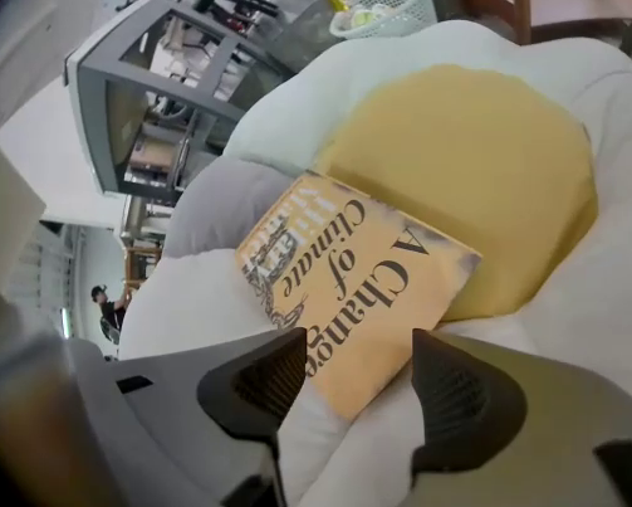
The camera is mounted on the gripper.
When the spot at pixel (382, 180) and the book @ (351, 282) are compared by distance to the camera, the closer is the book @ (351, 282).
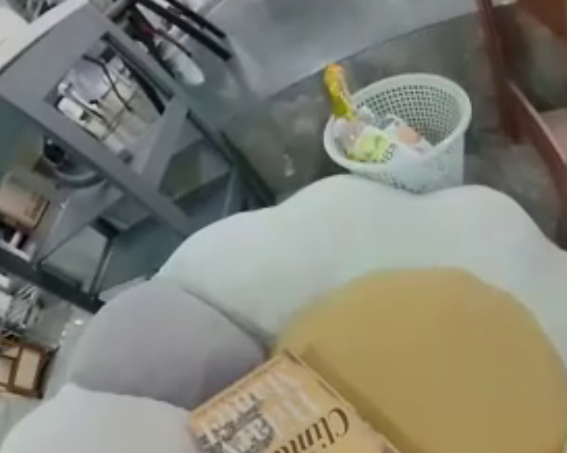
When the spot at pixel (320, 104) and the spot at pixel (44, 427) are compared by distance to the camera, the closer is the spot at pixel (44, 427).
